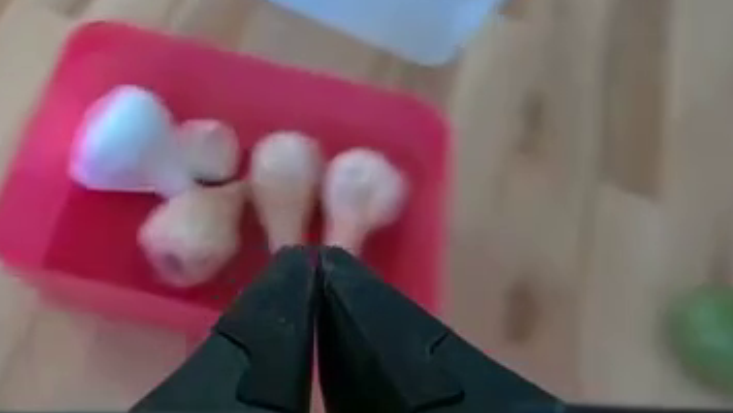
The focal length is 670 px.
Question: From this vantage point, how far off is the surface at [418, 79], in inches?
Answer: about 16.3 inches

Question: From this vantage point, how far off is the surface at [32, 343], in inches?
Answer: about 11.4 inches

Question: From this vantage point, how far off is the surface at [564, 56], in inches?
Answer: about 17.9 inches

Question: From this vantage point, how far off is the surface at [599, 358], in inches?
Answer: about 14.4 inches

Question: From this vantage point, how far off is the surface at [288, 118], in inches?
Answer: about 13.0 inches

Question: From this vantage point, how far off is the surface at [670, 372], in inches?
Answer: about 14.6 inches

